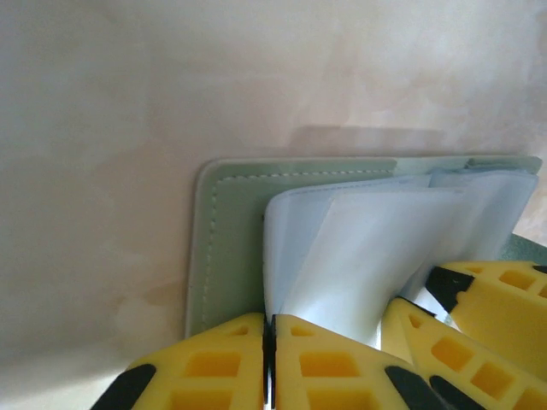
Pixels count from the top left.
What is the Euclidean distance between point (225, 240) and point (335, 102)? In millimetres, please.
41
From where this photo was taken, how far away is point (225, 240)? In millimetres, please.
79
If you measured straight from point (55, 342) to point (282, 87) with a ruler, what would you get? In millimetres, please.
72
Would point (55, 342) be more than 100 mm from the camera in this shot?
No.
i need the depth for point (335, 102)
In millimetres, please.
79
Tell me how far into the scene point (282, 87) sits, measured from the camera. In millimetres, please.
70
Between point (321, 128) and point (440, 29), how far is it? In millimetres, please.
42
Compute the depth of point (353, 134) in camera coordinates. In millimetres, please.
87
